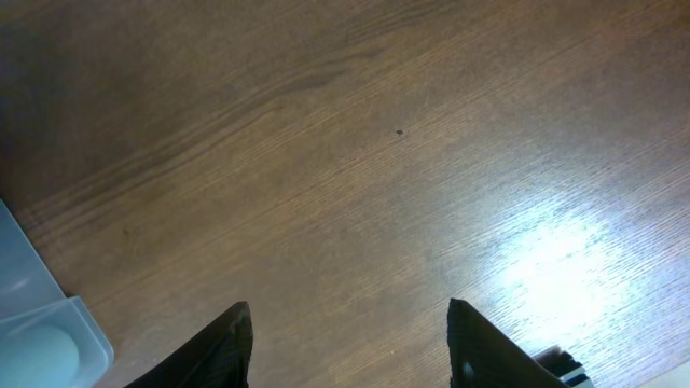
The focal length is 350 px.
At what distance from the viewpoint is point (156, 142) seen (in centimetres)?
30.7

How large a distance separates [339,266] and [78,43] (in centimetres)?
30.1

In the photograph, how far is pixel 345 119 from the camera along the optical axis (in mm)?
304

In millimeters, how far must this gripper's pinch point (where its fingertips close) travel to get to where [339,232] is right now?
215

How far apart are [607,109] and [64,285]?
50.9 cm

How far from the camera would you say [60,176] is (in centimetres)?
30.9

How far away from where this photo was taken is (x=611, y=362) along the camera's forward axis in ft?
1.03

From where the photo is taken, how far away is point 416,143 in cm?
30.5

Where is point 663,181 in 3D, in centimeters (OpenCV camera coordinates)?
(28.3, -1.0, 30.5)

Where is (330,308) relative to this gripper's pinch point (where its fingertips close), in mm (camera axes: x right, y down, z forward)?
(-10, 69, 219)

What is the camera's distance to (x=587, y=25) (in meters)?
0.30

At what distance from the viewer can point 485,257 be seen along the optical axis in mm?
310

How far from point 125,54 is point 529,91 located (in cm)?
35.4

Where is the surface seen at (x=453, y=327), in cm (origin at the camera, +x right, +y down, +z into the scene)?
(2.8, 3.4, 8.9)

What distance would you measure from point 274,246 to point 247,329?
0.734ft

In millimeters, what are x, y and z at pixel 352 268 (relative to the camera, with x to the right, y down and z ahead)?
(9, 68, 312)

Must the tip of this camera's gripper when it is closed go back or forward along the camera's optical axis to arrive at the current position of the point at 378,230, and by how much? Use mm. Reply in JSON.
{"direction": "forward", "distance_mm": 215}

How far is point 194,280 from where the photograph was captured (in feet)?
1.03

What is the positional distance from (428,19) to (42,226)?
38.8cm

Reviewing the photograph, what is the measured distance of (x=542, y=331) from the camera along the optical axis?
0.31 metres

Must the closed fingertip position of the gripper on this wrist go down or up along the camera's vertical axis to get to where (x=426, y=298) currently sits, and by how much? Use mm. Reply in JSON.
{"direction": "down", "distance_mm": 59}

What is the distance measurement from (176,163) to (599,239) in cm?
38.1
